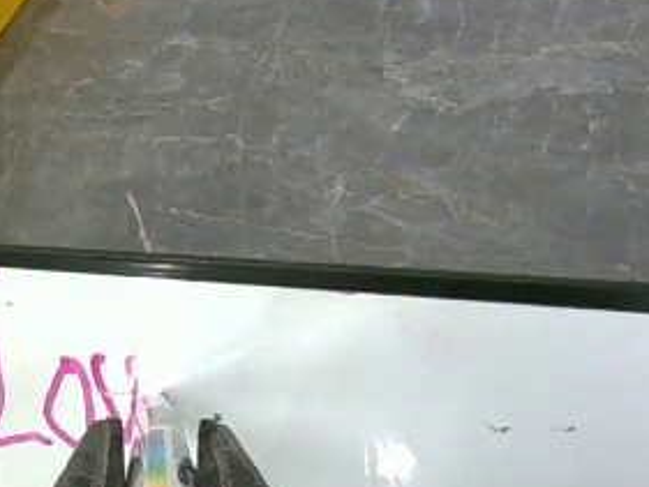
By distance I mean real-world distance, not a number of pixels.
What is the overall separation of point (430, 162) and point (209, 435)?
0.28 metres

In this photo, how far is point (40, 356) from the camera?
22.6 cm

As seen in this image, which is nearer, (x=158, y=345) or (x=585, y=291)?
(x=585, y=291)

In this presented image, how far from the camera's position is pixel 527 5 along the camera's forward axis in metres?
0.43

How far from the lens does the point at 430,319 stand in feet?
0.66

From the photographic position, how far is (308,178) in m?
0.41

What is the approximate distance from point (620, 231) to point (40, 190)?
0.27m

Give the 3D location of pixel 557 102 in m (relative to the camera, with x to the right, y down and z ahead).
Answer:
(0.095, -0.057, 0.402)

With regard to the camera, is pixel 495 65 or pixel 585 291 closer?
pixel 585 291

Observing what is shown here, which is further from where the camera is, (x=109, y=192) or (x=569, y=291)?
(x=109, y=192)

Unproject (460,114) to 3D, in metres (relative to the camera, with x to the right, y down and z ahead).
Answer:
(0.057, -0.054, 0.410)

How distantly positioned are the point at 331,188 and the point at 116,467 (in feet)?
0.95

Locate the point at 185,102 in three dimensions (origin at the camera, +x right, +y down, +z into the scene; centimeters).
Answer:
(-6.9, -6.9, 45.1)

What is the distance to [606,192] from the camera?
37.3 cm

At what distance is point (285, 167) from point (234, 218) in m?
0.03

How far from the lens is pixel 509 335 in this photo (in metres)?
0.20

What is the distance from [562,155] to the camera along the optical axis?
0.39 m

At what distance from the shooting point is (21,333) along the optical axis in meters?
0.23

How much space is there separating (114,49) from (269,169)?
0.13m

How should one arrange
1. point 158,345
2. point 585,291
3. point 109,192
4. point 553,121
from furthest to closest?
point 109,192 → point 553,121 → point 158,345 → point 585,291

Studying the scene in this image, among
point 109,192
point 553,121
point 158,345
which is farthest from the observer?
point 109,192

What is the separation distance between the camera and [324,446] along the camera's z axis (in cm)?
20.8

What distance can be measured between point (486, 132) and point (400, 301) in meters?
0.21
